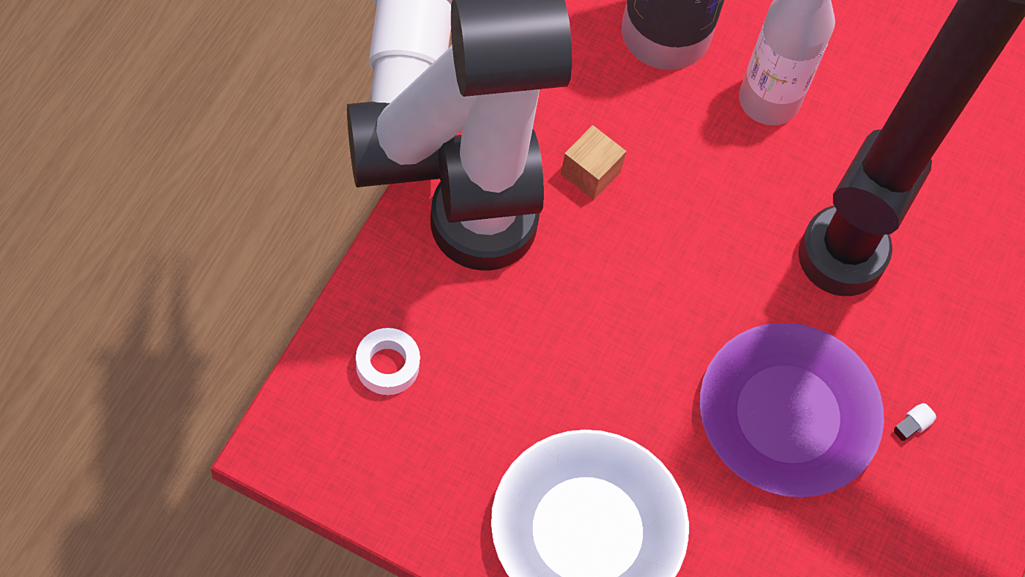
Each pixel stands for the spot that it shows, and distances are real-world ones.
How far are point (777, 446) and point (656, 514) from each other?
0.422ft

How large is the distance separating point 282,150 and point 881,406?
1118mm

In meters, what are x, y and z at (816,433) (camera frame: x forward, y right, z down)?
(1.626, 0.266, 0.127)

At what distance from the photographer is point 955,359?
167.1 centimetres

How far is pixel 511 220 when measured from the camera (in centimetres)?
164.8

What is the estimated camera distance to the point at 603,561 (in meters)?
1.563

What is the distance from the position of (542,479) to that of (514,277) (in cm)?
19.4

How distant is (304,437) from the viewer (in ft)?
5.226

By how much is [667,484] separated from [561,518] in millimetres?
94

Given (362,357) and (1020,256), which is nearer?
(362,357)

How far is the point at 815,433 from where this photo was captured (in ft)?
5.336

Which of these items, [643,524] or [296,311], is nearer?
[643,524]

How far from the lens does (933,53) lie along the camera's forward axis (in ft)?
4.512

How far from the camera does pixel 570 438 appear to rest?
158.9cm

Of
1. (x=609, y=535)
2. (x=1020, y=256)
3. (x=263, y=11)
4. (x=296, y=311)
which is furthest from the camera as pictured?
(x=263, y=11)

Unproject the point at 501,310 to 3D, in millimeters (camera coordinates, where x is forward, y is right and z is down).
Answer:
(1657, -10, 19)

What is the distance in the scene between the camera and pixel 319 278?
2.428 m
